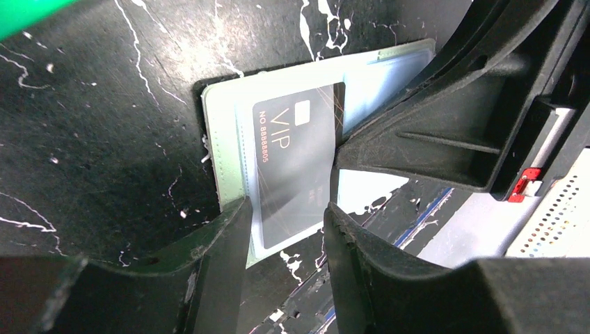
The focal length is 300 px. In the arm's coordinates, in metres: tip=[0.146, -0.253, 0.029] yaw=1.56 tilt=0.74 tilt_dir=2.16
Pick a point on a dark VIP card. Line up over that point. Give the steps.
Dark VIP card: at (298, 118)
Where the gripper would land: (272, 196)
Gap right in the image ≈ 0.017 m
Gap up in the image ≈ 0.038 m
Image right, in the arm's axes = (cos(yaw), sin(yaw)) = (cos(1.56), sin(1.56)) = (0.011, 1.000)
Image up, in the arm's axes = (-sin(yaw), cos(yaw)) = (-1.000, 0.011)
Move = gap right · image right + gap up · image up = 0.017 · (0.011, 1.000) + 0.038 · (-1.000, 0.011) = (-0.038, 0.017) m
Target = tip + move = (0.146, -0.253) + (-0.038, 0.017) = (0.108, -0.236) m
Distance to move = √((-0.038)² + 0.017²) = 0.042 m
Lined up already (within 0.02 m)? 0.042 ≥ 0.02, so no
